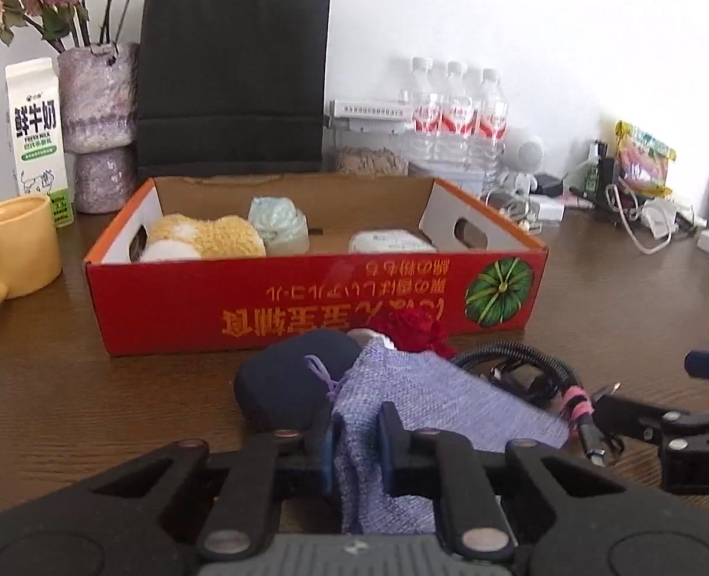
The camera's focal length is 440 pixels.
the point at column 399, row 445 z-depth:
10.7 cm
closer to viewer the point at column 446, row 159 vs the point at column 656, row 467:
The point at column 656, row 467
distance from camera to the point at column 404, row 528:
12.2 cm
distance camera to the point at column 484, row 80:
66.5 cm
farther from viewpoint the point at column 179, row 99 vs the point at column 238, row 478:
The point at column 179, row 99
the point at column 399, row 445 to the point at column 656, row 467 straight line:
21.2 cm
